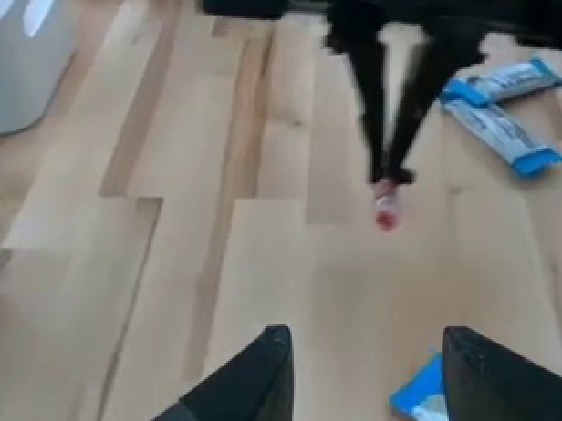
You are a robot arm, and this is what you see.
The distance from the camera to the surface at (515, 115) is 41 cm.
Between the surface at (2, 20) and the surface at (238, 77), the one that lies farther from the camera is the surface at (238, 77).
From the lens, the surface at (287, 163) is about 39 cm away.
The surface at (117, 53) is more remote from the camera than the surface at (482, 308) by 18 cm.
